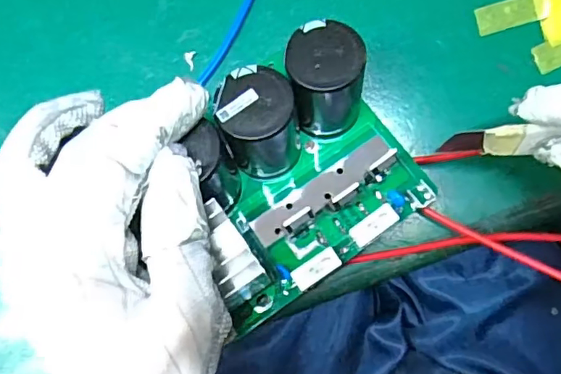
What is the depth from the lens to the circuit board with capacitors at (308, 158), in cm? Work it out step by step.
Opposite edges: (225, 303), (425, 172)
Real size across the line of sight ≈ 10.7 cm
Size in pixels = √((425 - 225)² + (303 - 172)²) = 239 px
Focal length ≈ 530 px
Distance from the camera = focal length × real size / size in pixels = 530 × 10.7 / 239 = 23.7 cm
